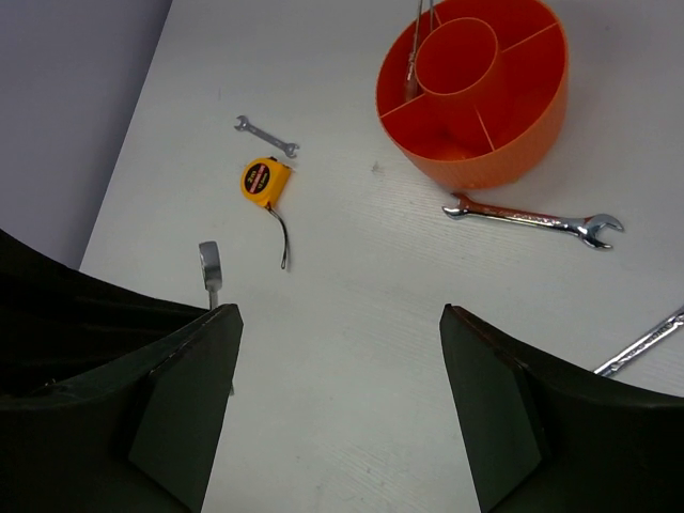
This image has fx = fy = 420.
If the open-end wrench at (534, 219) had been mistakenly moved to exactly where the tape measure at (265, 180) is, which way would it need to go back in the image, left or right?
(a) right
(b) left
-> (a)
If one person said the open-end wrench at (534, 219) is left of the small wrench at (267, 137) and another said the small wrench at (267, 137) is left of the open-end wrench at (534, 219), which claim would be wrong, the first claim or the second claim?
(a) the second claim
(b) the first claim
-> (b)
Suppose a person claims the small wrench at (267, 137) is closer to the lens than the open-end wrench at (534, 219). Is that person wrong or right?
(a) wrong
(b) right
-> (a)
Which direction, right or left, do you sweep the small wrench at (267, 137) to get it farther from the gripper, as the camera sees it?
(a) right
(b) left
-> (b)
If they were matching objects, which would take up fewer pixels in this wrist-camera shot, the open-end wrench at (534, 219) or the small wrench at (267, 137)?
(a) the small wrench
(b) the open-end wrench
-> (a)
